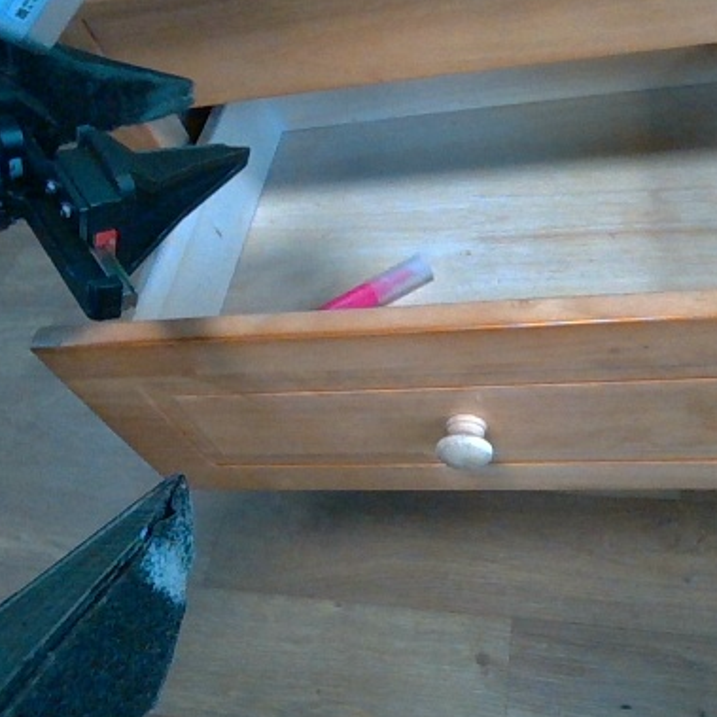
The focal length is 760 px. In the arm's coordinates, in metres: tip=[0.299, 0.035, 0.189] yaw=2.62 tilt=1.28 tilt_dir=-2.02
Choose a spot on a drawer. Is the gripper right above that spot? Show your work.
Drawer: pixel (576, 419)
Spot straight below the gripper: below the image
Offset right in the image ~ 0.016 m
Offset up in the image ~ 0.138 m
Image right, in the arm's axes = (cos(yaw), sin(yaw)) = (cos(2.62), sin(2.62)) = (-0.867, 0.498)
Image up, in the arm's axes = (-sin(yaw), cos(yaw)) = (-0.498, -0.867)
Move = offset right * image right + offset up * image up = 0.016 * (-0.867, 0.498) + 0.138 * (-0.498, -0.867) = (-0.083, -0.112) m
New position = tip + move = (0.299, 0.035) + (-0.083, -0.112) = (0.216, -0.077) m
Distance to move = sqrt((-0.083)**2 + (-0.112)**2) = 0.139 m
Lined up (within 0.02 m)? 0.139 >= 0.02, so no
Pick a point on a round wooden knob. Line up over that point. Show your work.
Round wooden knob: pixel (466, 447)
Spot straight below the gripper: below the image
Offset right in the image ~ -0.032 m
Offset up in the image ~ 0.127 m
Image right, in the arm's axes = (cos(yaw), sin(yaw)) = (cos(2.62), sin(2.62)) = (-0.867, 0.498)
Image up, in the arm's axes = (-sin(yaw), cos(yaw)) = (-0.498, -0.867)
Move = offset right * image right + offset up * image up = -0.032 * (-0.867, 0.498) + 0.127 * (-0.498, -0.867) = (-0.036, -0.126) m
New position = tip + move = (0.299, 0.035) + (-0.036, -0.126) = (0.263, -0.091) m
Distance to move = sqrt((-0.036)**2 + (-0.126)**2) = 0.131 m
Lined up already (within 0.02 m)? 0.131 >= 0.02, so no
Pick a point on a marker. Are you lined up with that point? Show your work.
Marker: pixel (371, 288)
Spot straight below the gripper: below the image
Offset right in the image ~ -0.089 m
Offset up in the image ~ 0.265 m
Image right, in the arm's axes = (cos(yaw), sin(yaw)) = (cos(2.62), sin(2.62)) = (-0.867, 0.498)
Image up, in the arm's axes = (-sin(yaw), cos(yaw)) = (-0.498, -0.867)
Move = offset right * image right + offset up * image up = -0.089 * (-0.867, 0.498) + 0.265 * (-0.498, -0.867) = (-0.055, -0.274) m
New position = tip + move = (0.299, 0.035) + (-0.055, -0.274) = (0.244, -0.239) m
Distance to move = sqrt((-0.055)**2 + (-0.274)**2) = 0.279 m
Lined up (within 0.02 m)? 0.279 >= 0.02, so no
